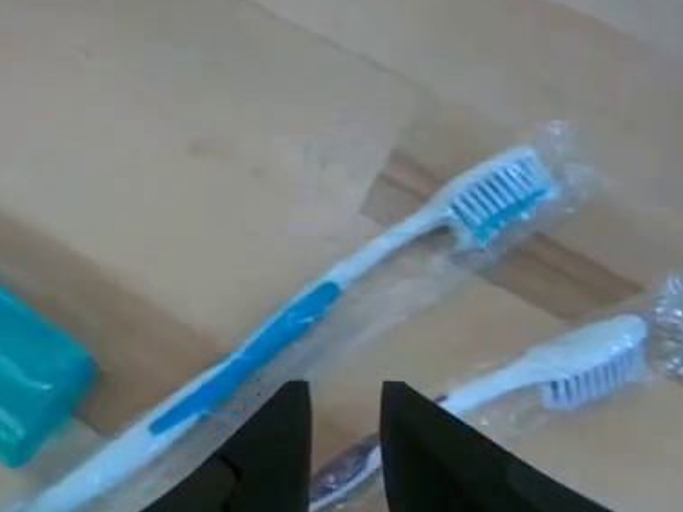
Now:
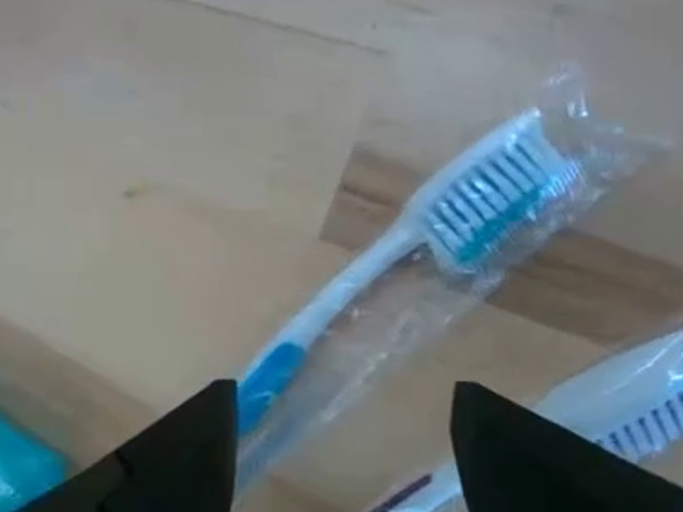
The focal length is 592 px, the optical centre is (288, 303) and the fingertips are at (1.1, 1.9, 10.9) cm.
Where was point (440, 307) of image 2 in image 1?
[448, 274]
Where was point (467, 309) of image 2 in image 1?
[464, 280]
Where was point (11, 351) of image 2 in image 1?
[49, 265]
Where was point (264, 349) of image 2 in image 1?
[310, 283]
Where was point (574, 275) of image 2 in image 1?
[542, 266]
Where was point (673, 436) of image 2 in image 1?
[606, 389]
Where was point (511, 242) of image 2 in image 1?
[505, 234]
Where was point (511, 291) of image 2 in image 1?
[497, 272]
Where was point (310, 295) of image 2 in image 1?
[352, 249]
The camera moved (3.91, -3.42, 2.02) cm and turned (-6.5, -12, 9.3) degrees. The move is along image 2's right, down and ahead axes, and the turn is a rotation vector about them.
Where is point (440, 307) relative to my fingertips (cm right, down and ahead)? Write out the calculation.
Same point in image 1: (448, 274)
Lens distortion: small
Without the rotation = (448, 274) rotated by (6.5, 12, -9.3) degrees = (581, 162)
Shift in y = 162 - 307 = -145 px
Pixels from centre = 162 - 303 = -141 px
Depth = (focal length × move down - pixels from centre × move ahead) / shift = (592 × (-3.42) - (-141) × 2.02) / (-145) = (-2024.64 - (-284.82)) / (-145) = -1739.82 / (-145) = 12.0 cm
Right of the camera = (x - centre x) × depth / focal length = (440 - 288) × 12.0 / 592 = 3.1 cm
Down from the camera = (y - centre y) × depth / focal length = (307 - 303) × 12.0 / 592 = 0.1 cm
Offset = (right, down, depth) - fingertips = (3.1, 0.1, 12.0) - (1.1, 1.9, 10.9) = (2.0, -1.8, 1.1) cm
Between the fingers? no
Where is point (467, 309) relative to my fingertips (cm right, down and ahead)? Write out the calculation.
Same point in image 1: (464, 280)
Lens distortion: small
Without the rotation = (464, 280) rotated by (6.5, 12, -9.3) degrees = (601, 165)
Shift in y = 165 - 309 = -144 px
Pixels from centre = 165 - 303 = -138 px
Depth = (focal length × move down - pixels from centre × move ahead) / shift = (592 × (-3.42) - (-138) × 2.02) / (-144) = (-2024.64 - (-278.76)) / (-144) = -1745.88 / (-144) = 12.1 cm
Right of the camera = (x - centre x) × depth / focal length = (467 - 288) × 12.1 / 592 = 3.7 cm
Down from the camera = (y - centre y) × depth / focal length = (309 - 303) × 12.1 / 592 = 0.1 cm
Offset = (right, down, depth) - fingertips = (3.7, 0.1, 12.1) - (1.1, 1.9, 10.9) = (2.6, -1.8, 1.2) cm
Between the fingers? no
